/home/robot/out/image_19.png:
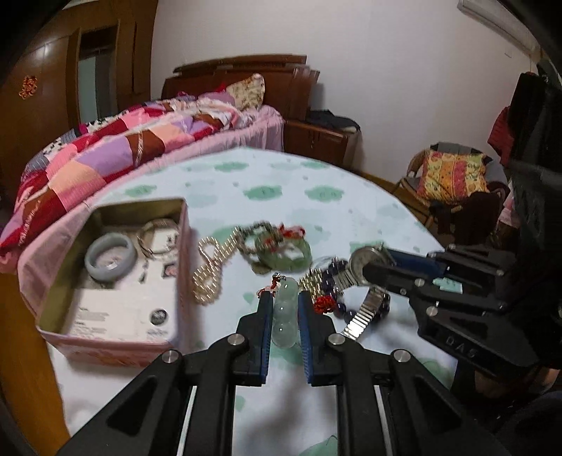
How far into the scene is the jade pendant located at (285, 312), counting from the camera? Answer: approximately 117 mm
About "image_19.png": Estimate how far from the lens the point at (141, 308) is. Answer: approximately 174 mm
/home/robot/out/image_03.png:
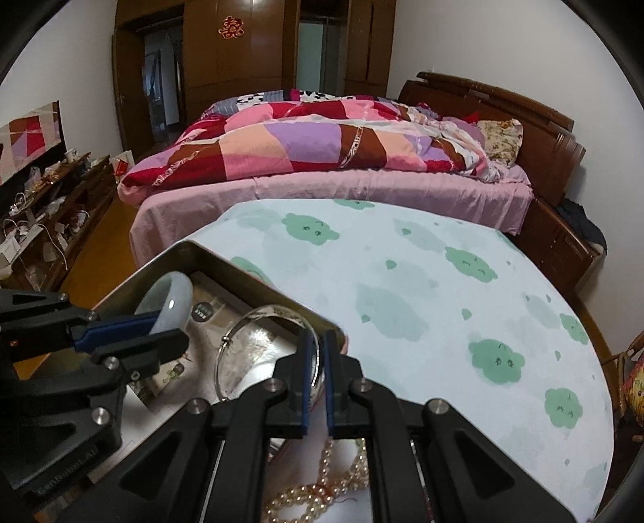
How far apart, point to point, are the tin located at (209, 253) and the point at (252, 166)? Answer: approximately 608 mm
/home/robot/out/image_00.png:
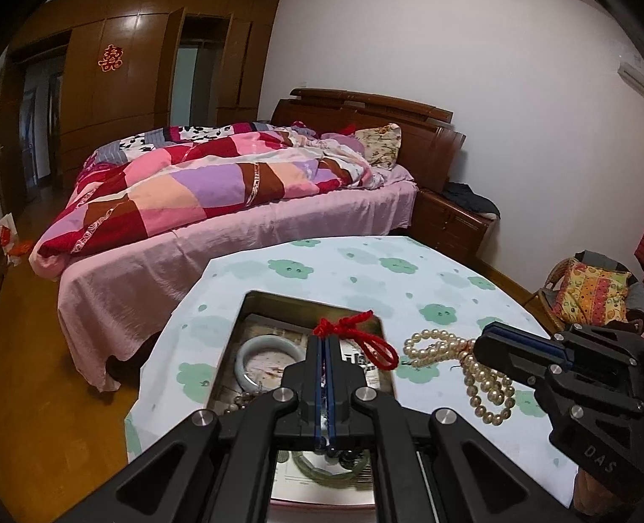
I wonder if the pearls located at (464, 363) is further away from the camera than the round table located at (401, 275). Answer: nope
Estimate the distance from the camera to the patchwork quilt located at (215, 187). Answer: approximately 801 mm
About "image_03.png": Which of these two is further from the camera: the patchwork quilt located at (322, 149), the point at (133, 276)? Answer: the patchwork quilt located at (322, 149)
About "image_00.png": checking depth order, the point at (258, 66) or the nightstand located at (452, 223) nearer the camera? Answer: the nightstand located at (452, 223)
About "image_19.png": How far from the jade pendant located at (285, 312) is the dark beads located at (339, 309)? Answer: approximately 104 mm
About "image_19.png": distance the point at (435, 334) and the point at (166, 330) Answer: approximately 204 mm
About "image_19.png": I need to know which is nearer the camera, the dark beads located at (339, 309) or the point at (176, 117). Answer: the dark beads located at (339, 309)
